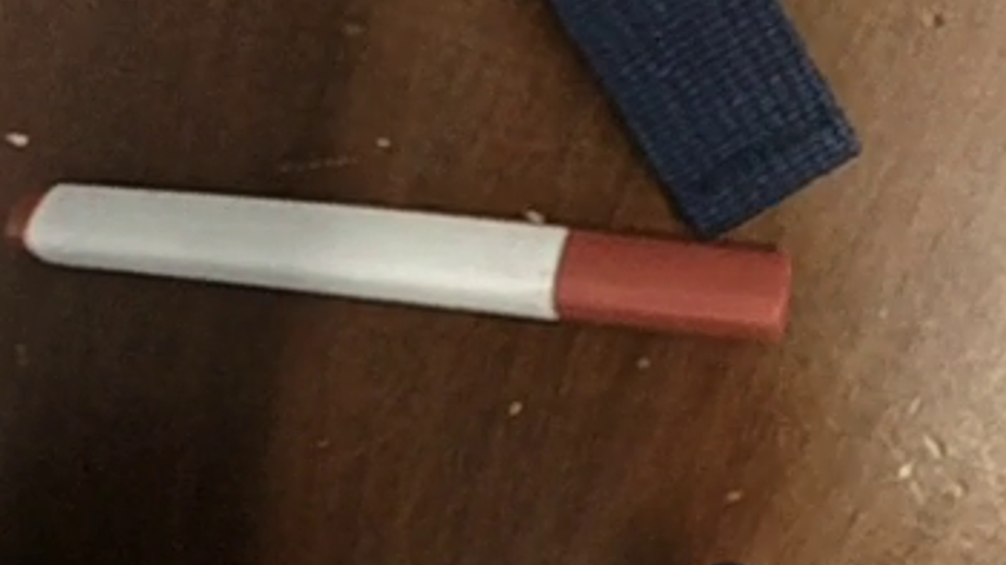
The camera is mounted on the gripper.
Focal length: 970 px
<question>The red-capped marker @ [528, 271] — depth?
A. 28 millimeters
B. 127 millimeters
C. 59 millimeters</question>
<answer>B</answer>
